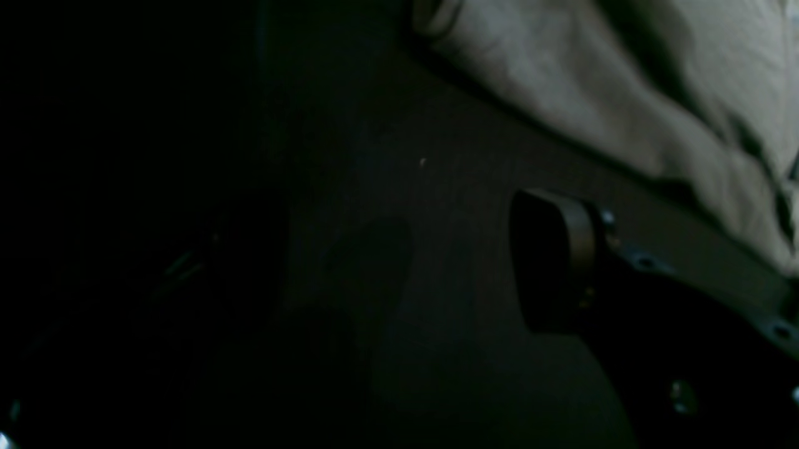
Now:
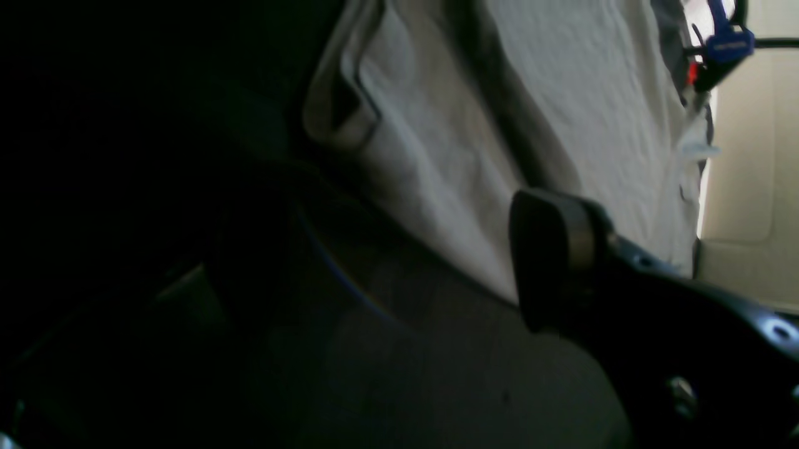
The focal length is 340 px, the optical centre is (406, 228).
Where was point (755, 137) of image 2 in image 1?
out of view
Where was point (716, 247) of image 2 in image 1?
out of view
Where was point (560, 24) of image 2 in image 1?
out of view
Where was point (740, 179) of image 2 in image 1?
out of view
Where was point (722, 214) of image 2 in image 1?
out of view
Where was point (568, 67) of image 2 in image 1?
out of view
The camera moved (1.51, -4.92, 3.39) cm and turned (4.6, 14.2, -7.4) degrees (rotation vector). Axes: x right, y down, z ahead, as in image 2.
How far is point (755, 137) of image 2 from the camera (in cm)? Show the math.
Same point in image 1: out of view, so can't triangulate
Estimated depth ≈ 60.2 cm
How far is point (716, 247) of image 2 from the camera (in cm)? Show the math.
Same point in image 1: out of view, so can't triangulate
Estimated depth ≈ 60.1 cm
